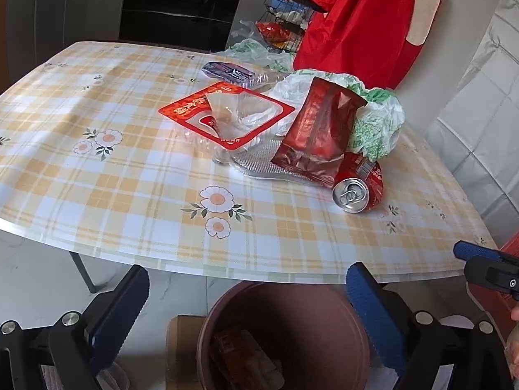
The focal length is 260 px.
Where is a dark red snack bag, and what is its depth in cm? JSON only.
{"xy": [313, 148], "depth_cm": 30.9}
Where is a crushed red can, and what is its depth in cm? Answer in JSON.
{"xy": [359, 180], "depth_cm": 30.4}
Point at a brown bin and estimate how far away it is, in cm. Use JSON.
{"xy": [306, 326], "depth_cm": 42.9}
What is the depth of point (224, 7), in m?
1.56
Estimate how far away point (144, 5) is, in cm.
145.6
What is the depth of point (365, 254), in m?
0.29
